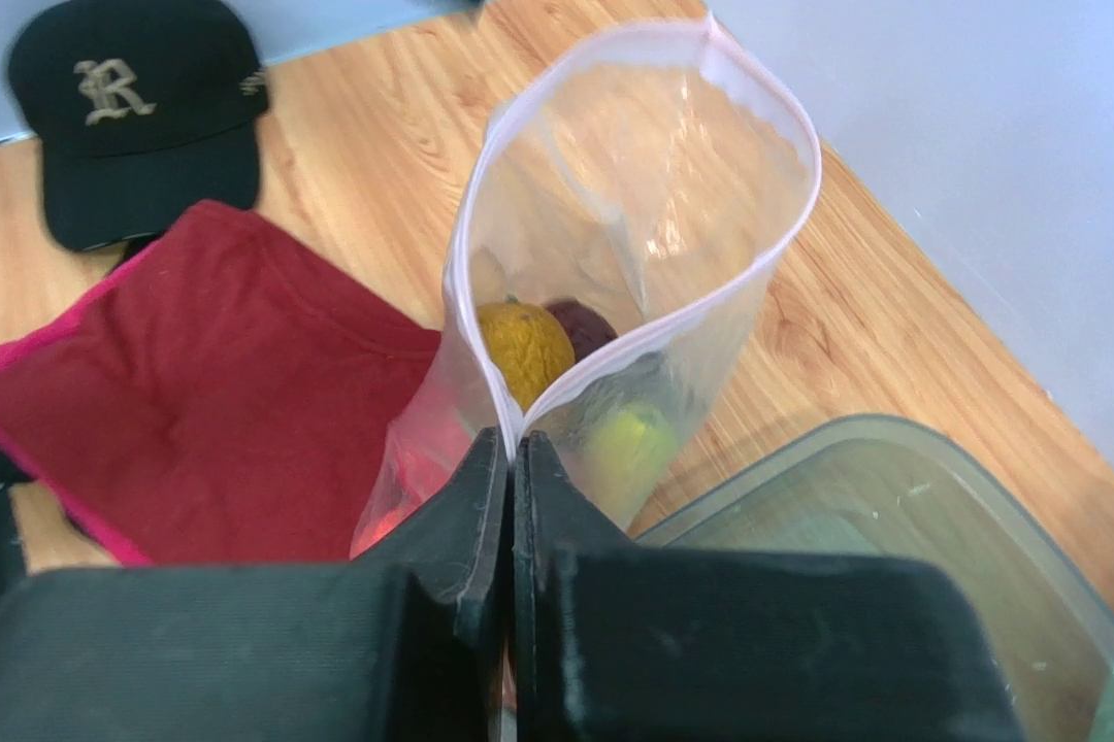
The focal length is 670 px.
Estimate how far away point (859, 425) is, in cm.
40.6
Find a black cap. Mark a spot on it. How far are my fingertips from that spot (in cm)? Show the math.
Where the fingertips would meet: at (506, 445), depth ≈ 14.9 cm
Black cap: at (134, 70), depth ≈ 50.2 cm
Ahead = object depth - fingertip depth = 50.2 - 14.9 = 35.3 cm
Right of the fingertips ≈ -28.5 cm
Down from the fingertips ≈ -24.5 cm
Distance = √(ahead² + right² + down²) = √(35.3² + (-28.5)² + (-24.5)²) = 51.6 cm
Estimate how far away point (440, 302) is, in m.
0.51
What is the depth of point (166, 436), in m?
0.41
